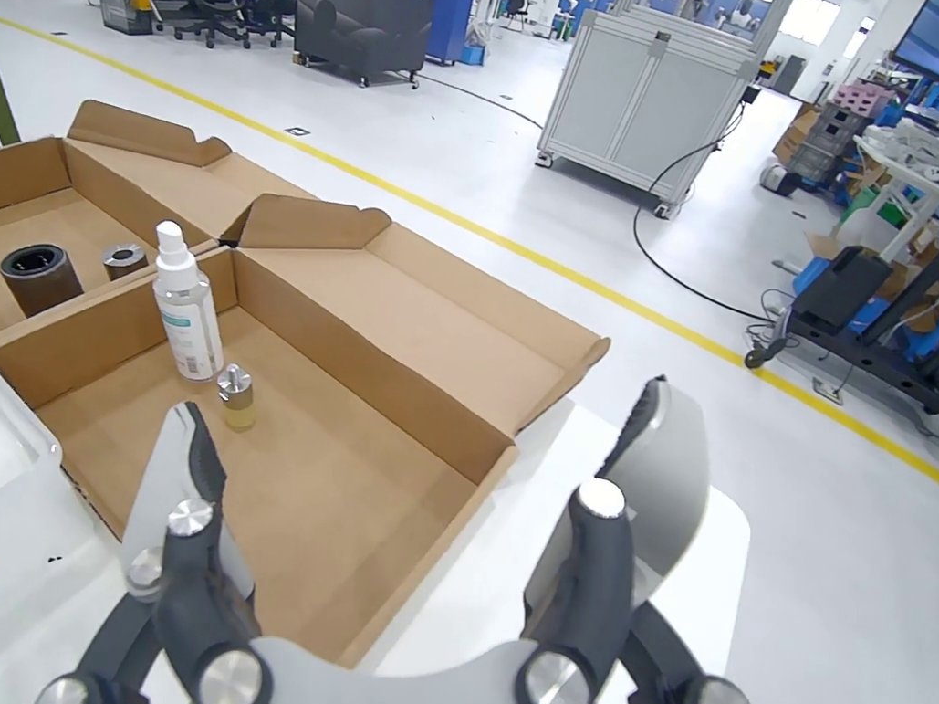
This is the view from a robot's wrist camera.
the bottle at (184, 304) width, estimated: 4 cm
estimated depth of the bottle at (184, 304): 33 cm
